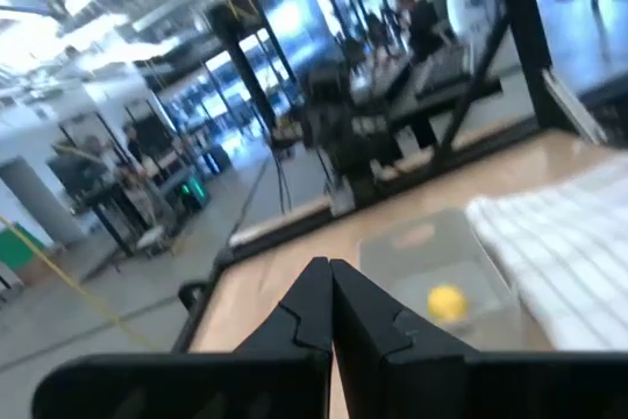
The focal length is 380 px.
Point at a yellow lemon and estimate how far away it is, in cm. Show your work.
Pixel: (447, 300)
Edge pixels: (428, 303), (466, 303)
Span in pixels = 466 - 428 = 38 px
Actual span: about 3.8 cm
Depth = focal length * actual span / span in pixels = 380 * 3.8 / 38 = 38.0 cm
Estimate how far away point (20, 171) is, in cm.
493.5
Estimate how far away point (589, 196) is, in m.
0.462
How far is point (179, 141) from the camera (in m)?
5.070
